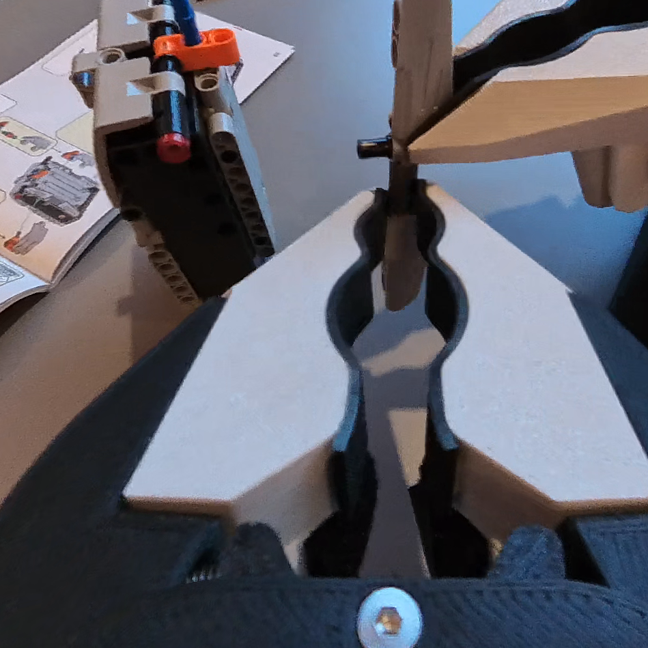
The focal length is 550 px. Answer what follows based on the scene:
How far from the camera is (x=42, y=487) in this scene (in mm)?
76

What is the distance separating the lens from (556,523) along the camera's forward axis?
64 mm

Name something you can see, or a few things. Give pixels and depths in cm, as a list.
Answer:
- short black pin [374,149]: 13.2 cm
- thin grey studded beam [420,46]: 10.8 cm

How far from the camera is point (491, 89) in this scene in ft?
0.37

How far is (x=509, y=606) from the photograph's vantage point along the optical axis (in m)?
0.05

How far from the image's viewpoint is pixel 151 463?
0.08 m

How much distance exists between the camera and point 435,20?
10.4 centimetres

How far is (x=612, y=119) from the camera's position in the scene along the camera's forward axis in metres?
0.11

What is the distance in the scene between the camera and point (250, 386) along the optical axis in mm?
83
